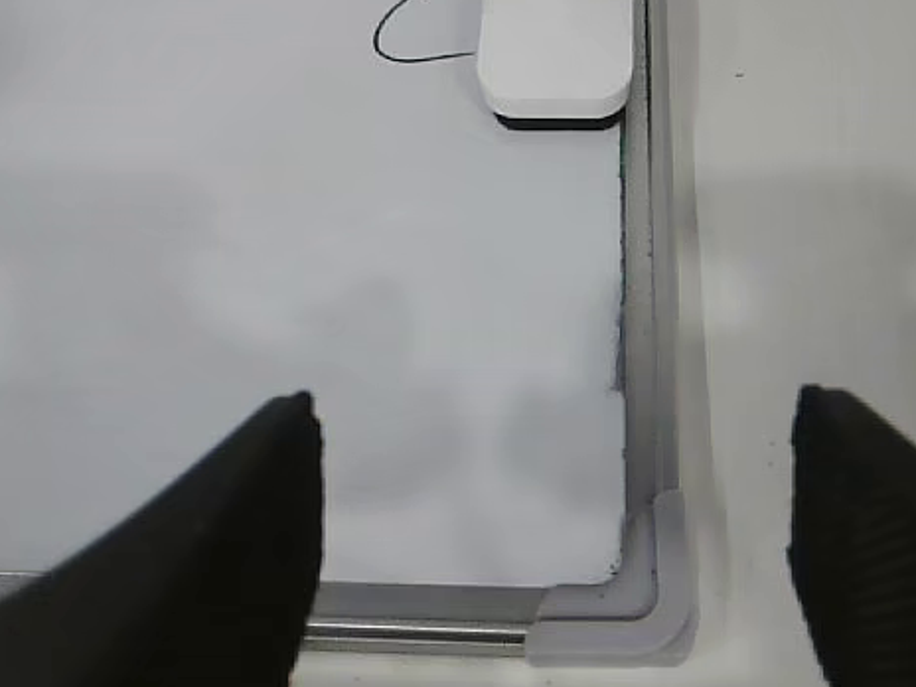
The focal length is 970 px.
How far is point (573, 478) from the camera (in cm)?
31.0
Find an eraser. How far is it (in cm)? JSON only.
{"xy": [557, 2], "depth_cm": 39.6}
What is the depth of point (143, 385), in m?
0.33
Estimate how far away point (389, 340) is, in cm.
34.0
